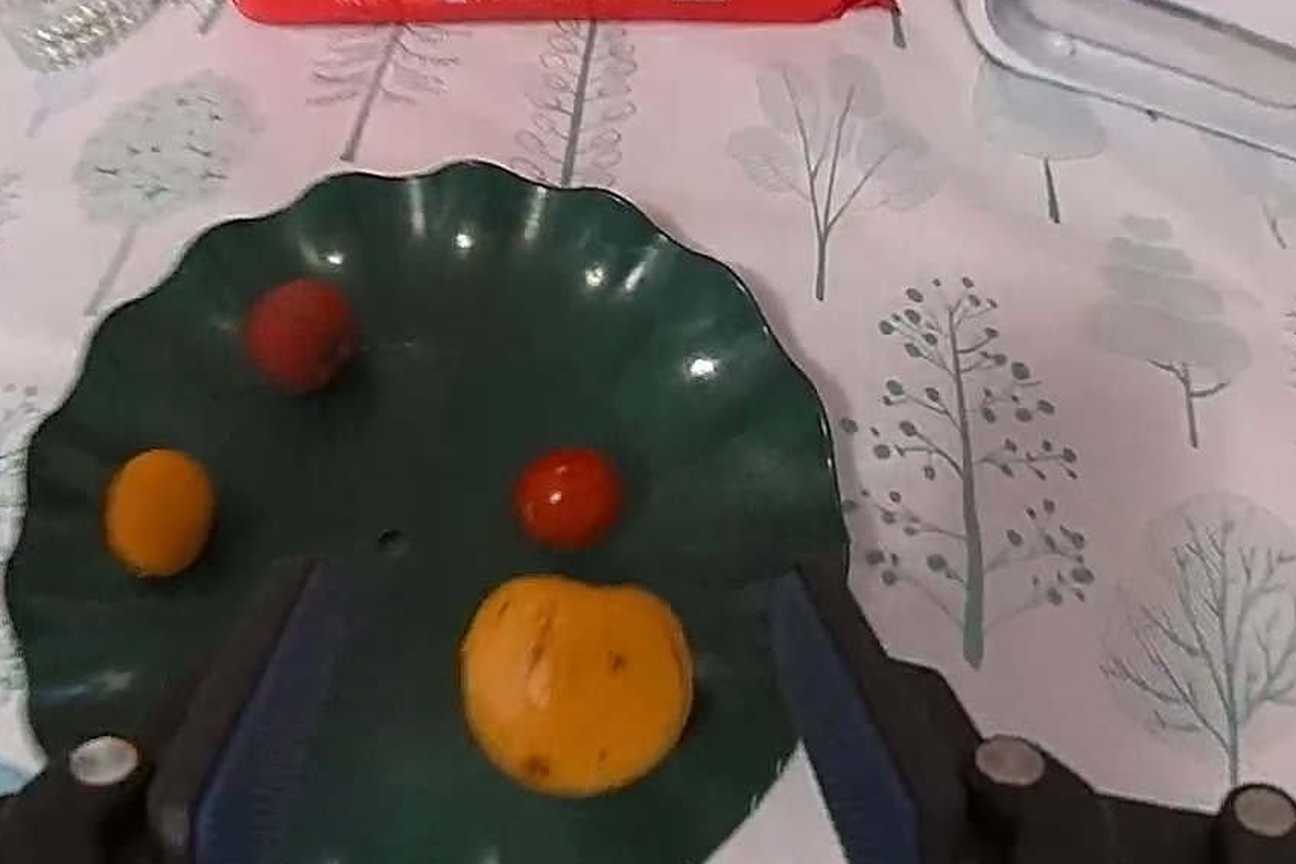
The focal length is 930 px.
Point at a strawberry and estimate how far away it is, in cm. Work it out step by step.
Pixel: (298, 330)
Edges: (246, 355), (355, 319)
Size in pixels = √((355 - 246)² + (355 - 319)²) = 115 px
True size ≈ 3.5 cm
Depth = focal length · true size / size in pixels = 930 · 3.5 / 115 = 28.3 cm
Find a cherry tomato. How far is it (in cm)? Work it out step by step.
Pixel: (569, 496)
Edges: (513, 499), (624, 499)
Size in pixels = 624 - 513 = 111 px
True size ≈ 3.0 cm
Depth = focal length · true size / size in pixels = 930 · 3.0 / 111 = 25.1 cm
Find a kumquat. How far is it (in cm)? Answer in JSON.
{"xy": [155, 511], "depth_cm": 24.2}
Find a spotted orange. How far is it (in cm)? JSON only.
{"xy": [578, 682], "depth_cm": 19.0}
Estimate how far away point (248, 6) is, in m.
0.383
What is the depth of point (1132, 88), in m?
0.331
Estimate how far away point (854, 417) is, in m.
0.275
